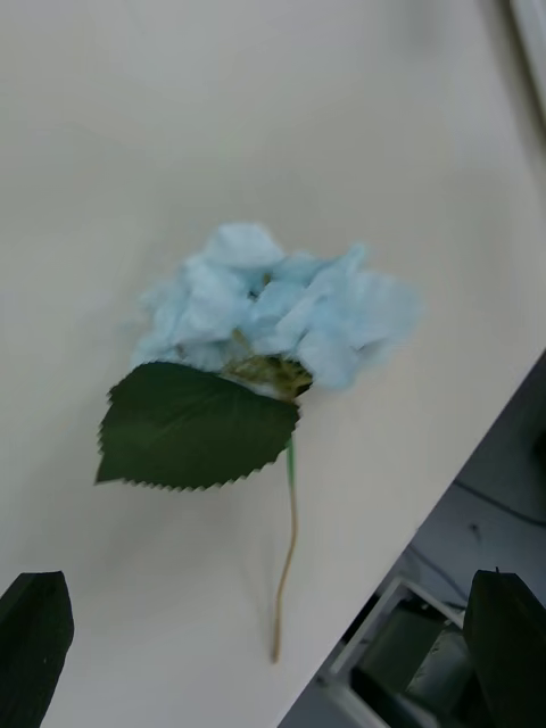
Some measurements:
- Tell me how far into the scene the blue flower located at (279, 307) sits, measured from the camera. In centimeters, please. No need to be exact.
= 21
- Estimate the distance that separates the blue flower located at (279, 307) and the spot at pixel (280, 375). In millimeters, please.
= 39
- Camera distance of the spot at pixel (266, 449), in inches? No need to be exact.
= 8
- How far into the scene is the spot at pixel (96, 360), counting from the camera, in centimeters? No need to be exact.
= 27
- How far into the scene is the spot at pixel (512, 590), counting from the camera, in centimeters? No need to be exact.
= 9
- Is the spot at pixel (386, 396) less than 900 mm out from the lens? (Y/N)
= Y
